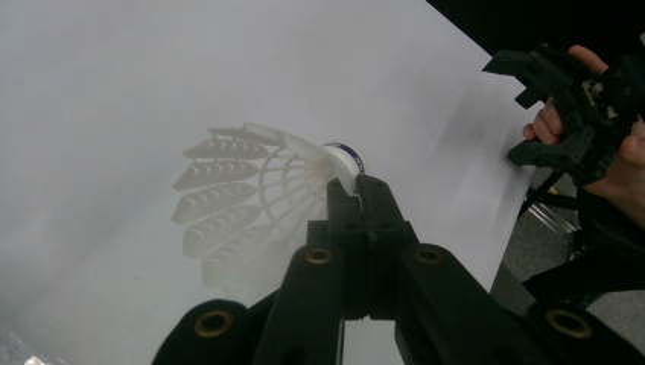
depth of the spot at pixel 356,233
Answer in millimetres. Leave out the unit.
84
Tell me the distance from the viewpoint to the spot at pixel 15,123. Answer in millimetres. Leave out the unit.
233
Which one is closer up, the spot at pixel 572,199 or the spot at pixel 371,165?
spot at pixel 371,165
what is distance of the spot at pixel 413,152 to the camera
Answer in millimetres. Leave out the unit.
357
